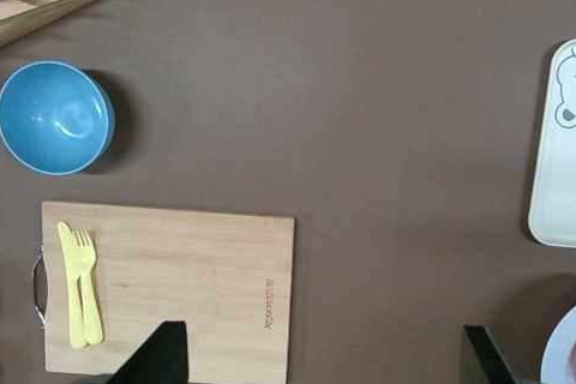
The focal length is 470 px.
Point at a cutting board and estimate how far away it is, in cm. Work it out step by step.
Location: (213, 271)
Edges: (49, 287), (289, 303)
Size in the image = √((289 - 49)² + (303 - 287)²) = 241 px
Actual size ≈ 32.4 cm
Depth = focal length × actual size / size in the image = 470 × 32.4 / 241 = 63.2 cm
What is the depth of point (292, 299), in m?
0.63
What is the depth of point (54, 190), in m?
0.61
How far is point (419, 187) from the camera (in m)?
0.61
